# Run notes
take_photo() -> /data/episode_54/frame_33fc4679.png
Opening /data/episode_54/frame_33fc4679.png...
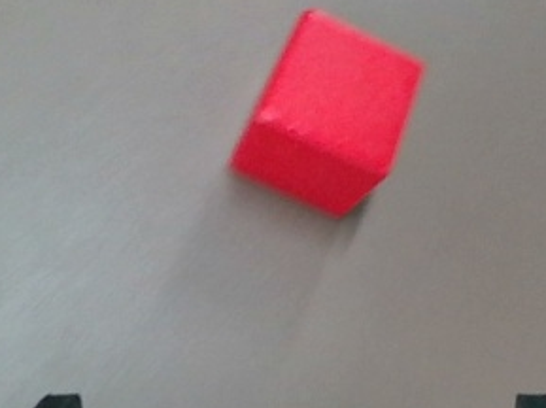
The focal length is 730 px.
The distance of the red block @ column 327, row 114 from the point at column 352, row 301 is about 2.9in.
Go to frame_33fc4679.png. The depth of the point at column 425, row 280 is 11.2in.
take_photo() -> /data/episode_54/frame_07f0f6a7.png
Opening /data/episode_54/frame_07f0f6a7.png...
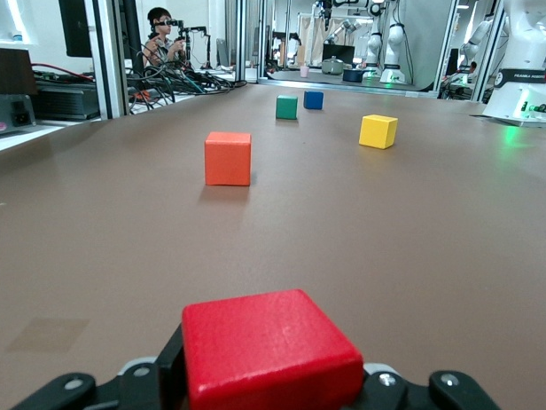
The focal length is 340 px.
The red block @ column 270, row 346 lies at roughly 4.0in from the camera.
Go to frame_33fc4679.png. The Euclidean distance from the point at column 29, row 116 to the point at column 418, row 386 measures 6.7in.
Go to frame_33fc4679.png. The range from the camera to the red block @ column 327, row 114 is 9.5in.
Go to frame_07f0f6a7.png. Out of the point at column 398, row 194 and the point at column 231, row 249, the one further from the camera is the point at column 398, row 194.
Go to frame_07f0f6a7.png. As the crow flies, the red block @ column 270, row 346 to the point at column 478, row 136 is 33.5in.
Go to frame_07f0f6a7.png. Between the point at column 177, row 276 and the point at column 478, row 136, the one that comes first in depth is the point at column 177, row 276.
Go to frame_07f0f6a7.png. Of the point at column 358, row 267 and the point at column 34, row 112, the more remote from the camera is the point at column 34, row 112.
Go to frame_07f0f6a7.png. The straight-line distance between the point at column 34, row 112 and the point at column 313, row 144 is 21.8in.
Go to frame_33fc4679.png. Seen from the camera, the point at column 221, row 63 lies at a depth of 11.5in.
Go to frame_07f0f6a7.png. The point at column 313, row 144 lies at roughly 23.3in from the camera.
